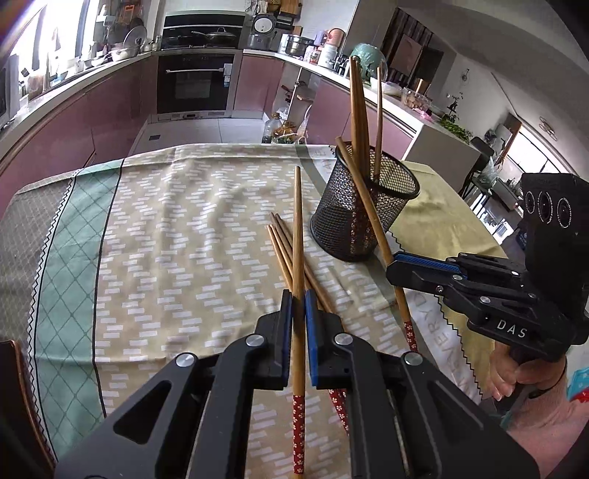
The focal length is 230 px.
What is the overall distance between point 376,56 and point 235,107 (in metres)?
1.532

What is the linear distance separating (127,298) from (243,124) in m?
2.339

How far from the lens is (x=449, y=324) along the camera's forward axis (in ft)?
0.691

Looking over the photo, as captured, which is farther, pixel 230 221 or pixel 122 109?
pixel 122 109

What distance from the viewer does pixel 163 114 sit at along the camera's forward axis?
1.799 metres

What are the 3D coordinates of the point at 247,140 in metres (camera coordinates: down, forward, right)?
(-0.868, 1.870, -0.447)

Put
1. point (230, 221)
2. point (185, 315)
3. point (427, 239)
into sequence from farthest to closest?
point (427, 239), point (230, 221), point (185, 315)

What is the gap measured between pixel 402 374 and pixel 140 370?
0.168 metres

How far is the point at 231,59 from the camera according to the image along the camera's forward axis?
1.627 meters

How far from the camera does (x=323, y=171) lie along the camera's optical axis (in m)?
0.350

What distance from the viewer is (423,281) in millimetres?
128

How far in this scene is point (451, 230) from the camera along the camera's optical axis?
350mm

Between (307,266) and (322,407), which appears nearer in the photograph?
(322,407)

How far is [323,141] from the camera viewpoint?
1271mm

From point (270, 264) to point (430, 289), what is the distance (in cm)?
14.2

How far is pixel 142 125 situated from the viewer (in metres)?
1.597

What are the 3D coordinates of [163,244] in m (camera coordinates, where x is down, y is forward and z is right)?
(0.007, 0.192, -0.129)
